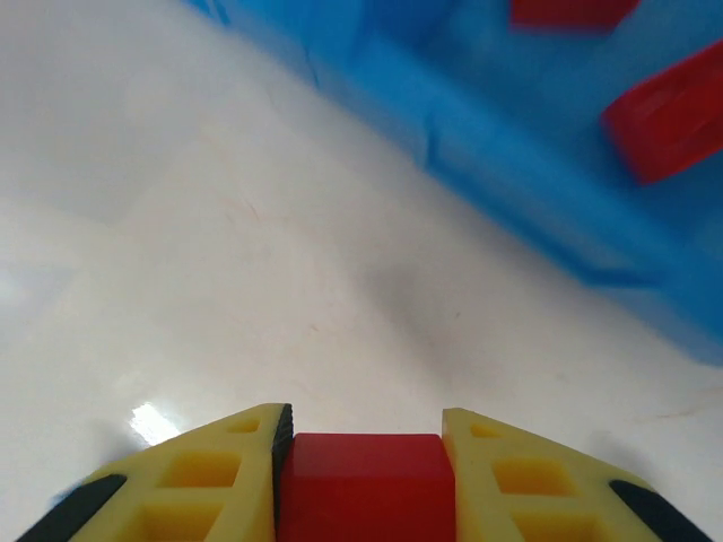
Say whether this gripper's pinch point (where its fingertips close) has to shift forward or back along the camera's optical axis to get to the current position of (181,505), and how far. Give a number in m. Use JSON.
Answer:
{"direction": "back", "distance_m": 0.036}

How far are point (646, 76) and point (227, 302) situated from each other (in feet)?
0.595

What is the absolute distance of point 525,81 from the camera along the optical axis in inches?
6.63

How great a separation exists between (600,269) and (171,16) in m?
0.187

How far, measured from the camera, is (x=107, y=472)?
6.5 cm

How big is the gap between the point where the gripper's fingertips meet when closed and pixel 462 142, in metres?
0.075

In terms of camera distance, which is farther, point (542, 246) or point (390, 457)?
point (542, 246)

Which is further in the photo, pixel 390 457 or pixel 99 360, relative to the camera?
pixel 99 360

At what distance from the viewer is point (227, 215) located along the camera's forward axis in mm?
175

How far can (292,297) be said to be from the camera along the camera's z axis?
172mm

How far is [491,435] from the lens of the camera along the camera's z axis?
7.9cm

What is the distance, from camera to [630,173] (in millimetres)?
164

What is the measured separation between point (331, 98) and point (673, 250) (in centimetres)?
12.7

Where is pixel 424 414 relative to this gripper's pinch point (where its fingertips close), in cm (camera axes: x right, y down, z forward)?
(2.3, 2.1, 7.4)

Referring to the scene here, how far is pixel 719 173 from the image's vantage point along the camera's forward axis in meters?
0.161

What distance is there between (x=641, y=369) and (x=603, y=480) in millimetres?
124

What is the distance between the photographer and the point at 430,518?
68 millimetres

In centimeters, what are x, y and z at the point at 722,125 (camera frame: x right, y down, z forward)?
(11.8, -4.7, 14.3)

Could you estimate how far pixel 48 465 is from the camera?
0.174 metres

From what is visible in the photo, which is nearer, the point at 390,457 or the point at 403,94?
the point at 390,457

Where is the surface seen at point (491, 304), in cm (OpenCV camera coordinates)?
(5.0, 1.3, 16.9)

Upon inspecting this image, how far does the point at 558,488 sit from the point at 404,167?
0.128 m

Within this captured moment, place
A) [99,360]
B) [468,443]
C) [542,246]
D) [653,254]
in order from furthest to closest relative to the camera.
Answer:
[99,360] → [542,246] → [653,254] → [468,443]

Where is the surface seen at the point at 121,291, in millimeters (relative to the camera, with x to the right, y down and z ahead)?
(-95, 8, 176)

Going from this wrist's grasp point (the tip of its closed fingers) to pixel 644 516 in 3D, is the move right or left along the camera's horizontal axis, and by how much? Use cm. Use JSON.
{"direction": "right", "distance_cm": 3.4}

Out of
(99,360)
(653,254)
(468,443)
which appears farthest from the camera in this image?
(99,360)
